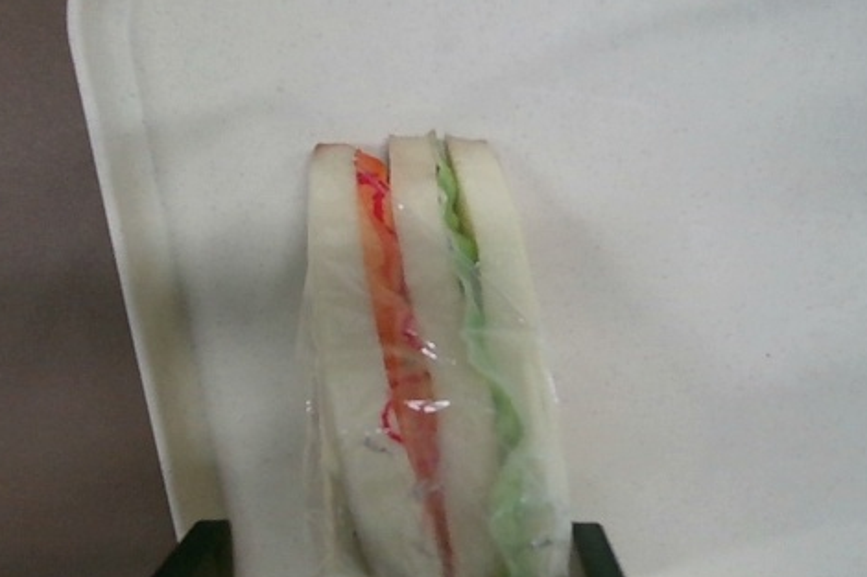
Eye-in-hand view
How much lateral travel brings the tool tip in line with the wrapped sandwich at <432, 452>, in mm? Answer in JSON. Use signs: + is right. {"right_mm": 7}
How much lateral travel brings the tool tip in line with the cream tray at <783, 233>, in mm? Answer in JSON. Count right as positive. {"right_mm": 103}
